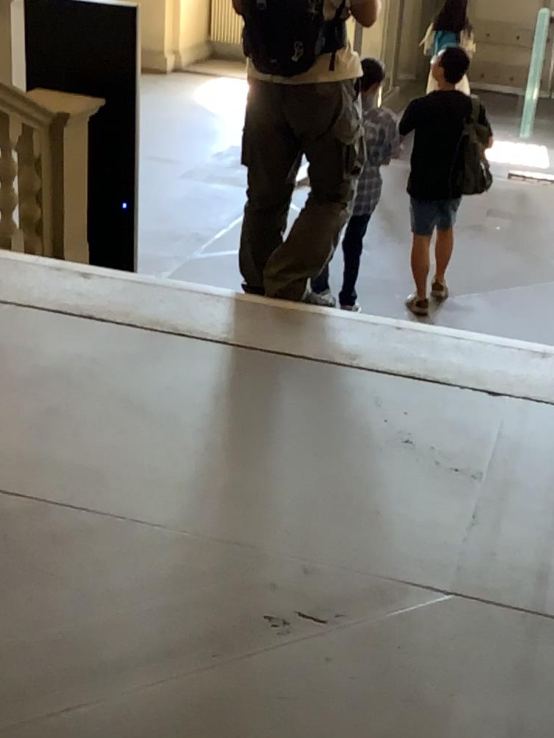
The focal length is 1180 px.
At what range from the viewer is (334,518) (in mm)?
2811

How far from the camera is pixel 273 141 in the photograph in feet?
13.5

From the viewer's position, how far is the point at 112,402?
327 centimetres

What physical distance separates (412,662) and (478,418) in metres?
1.09

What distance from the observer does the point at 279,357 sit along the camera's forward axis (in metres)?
3.60

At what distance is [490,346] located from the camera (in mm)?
3707

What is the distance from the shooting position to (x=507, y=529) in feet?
9.18

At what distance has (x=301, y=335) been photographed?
3.74 m

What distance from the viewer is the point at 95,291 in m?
3.90

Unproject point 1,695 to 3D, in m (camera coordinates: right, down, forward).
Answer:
(-0.49, 0.58, 2.19)

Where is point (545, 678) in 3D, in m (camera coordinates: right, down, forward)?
(0.52, 0.60, 2.32)

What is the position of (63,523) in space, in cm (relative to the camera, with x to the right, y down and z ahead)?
(-48, 35, 272)

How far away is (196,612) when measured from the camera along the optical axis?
2.46 metres
